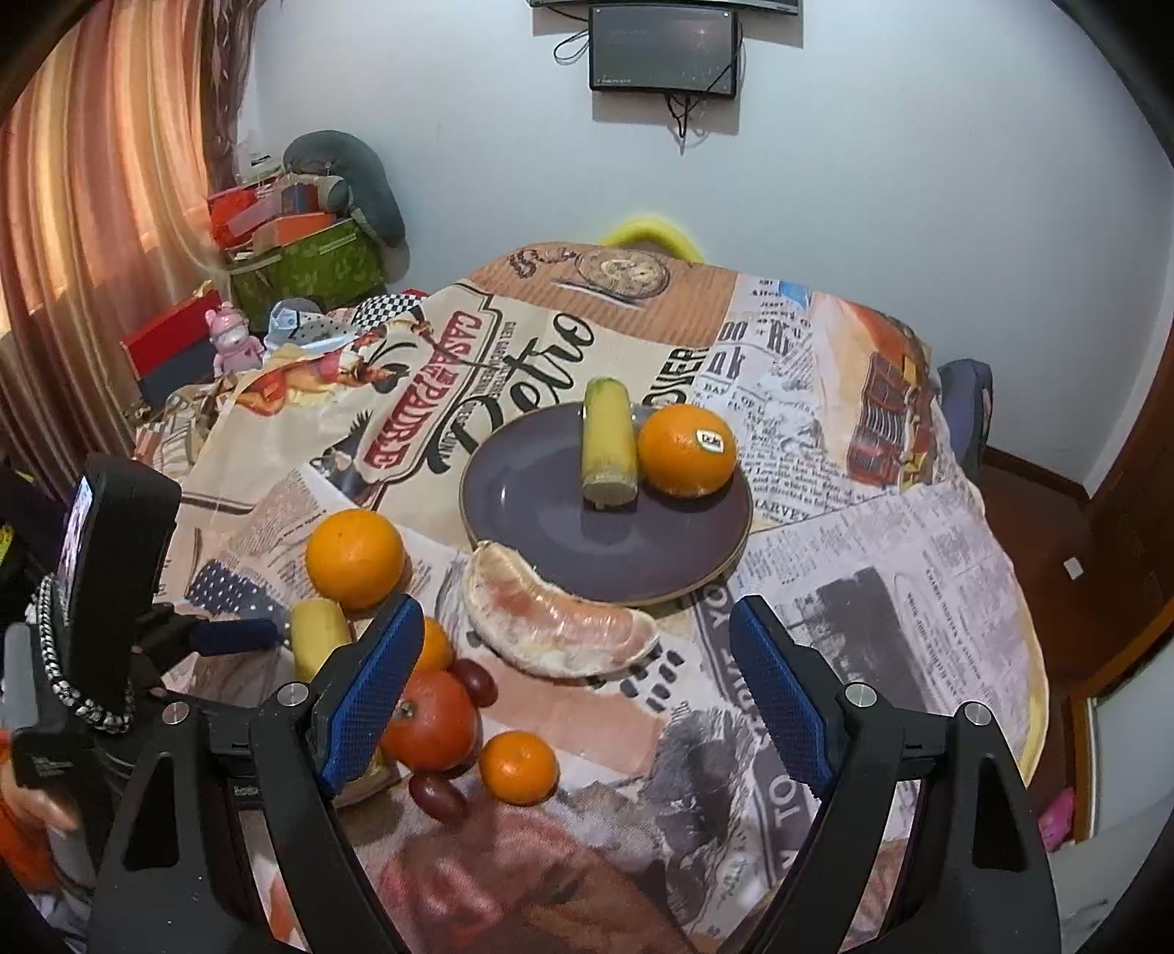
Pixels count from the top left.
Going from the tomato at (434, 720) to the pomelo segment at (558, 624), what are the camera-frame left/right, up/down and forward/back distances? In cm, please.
right by 5.1 centimeters / up by 2.9 centimeters / forward by 5.3 centimeters
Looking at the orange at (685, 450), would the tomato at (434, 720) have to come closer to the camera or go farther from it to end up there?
farther
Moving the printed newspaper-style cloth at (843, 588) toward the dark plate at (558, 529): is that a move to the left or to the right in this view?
left
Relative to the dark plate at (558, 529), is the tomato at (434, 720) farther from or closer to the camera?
closer
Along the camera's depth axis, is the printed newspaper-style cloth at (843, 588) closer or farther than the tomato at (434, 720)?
farther
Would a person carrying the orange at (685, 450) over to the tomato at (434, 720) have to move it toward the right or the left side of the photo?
left
